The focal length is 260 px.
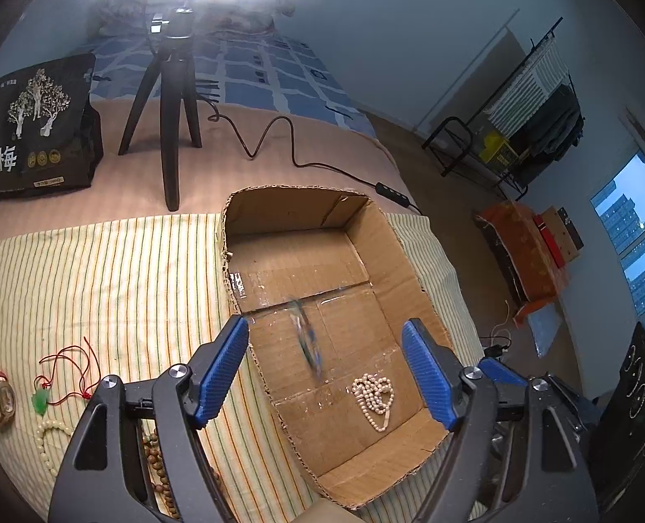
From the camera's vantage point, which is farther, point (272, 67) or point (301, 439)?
point (272, 67)

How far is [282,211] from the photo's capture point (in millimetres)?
249

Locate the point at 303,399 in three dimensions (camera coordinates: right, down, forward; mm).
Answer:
(-16, 118, 197)

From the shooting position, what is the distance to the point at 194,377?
71 millimetres

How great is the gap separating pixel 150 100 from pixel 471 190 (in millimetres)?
2124

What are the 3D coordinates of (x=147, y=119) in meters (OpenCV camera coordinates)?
(-0.266, -0.213, 0.276)

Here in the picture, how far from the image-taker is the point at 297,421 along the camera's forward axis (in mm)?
184

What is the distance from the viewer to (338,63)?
4.092 ft

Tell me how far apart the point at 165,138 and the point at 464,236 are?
4.711 ft

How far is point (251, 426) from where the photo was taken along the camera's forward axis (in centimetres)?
17.0

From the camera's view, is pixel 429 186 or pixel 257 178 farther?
pixel 429 186

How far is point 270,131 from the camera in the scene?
38.0 centimetres

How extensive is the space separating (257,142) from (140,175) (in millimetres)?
184

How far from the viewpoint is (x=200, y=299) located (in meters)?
0.204

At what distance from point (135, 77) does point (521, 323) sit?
1.933m

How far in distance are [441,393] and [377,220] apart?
0.232 metres

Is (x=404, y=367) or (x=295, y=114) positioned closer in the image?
(x=404, y=367)

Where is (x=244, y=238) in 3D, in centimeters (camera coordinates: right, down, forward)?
(-7.8, -2.3, 24.8)

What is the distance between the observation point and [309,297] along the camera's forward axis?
25.0 centimetres

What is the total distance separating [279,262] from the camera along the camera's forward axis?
10.01 inches

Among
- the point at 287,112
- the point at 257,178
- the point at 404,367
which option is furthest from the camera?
the point at 287,112

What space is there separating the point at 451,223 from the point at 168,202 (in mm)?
1358

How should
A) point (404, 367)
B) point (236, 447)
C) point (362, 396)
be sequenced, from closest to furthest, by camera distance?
point (236, 447), point (362, 396), point (404, 367)
